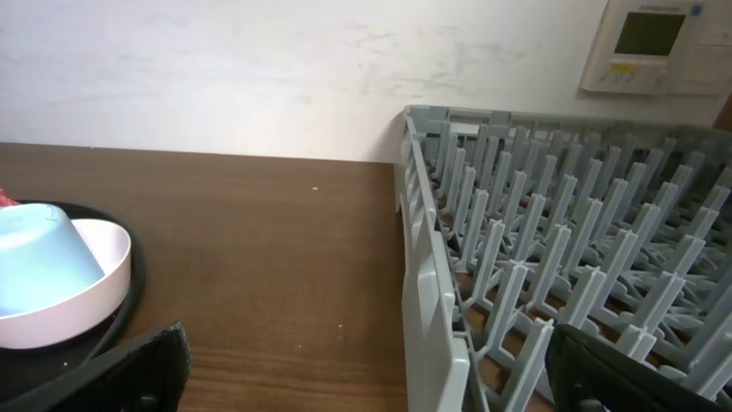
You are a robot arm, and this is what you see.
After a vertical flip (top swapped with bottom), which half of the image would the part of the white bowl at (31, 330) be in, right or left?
left
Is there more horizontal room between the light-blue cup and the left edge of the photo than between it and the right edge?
no
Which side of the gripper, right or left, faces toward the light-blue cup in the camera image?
left
